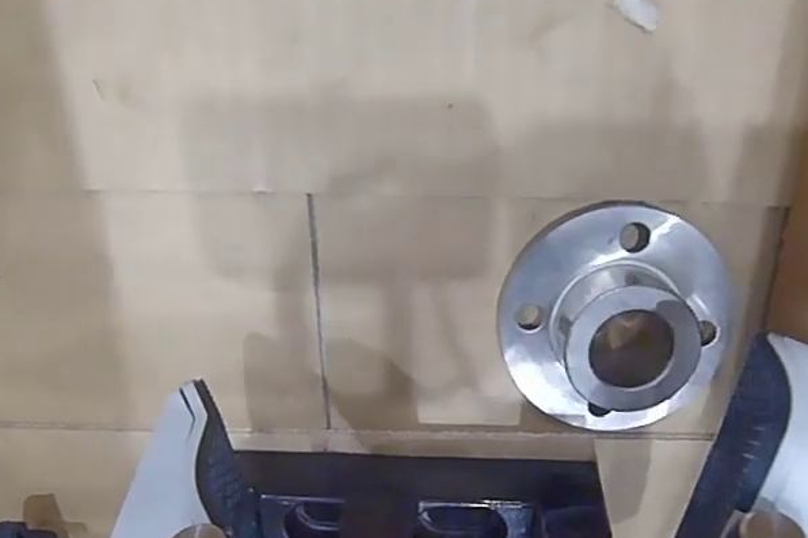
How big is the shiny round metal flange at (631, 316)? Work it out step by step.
True span ≈ 5.8 cm
Edge pixels: (498, 316), (732, 316)
Apparent span = 732 - 498 = 234 px
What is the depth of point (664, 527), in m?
0.191
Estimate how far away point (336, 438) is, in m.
0.176
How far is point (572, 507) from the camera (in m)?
0.166
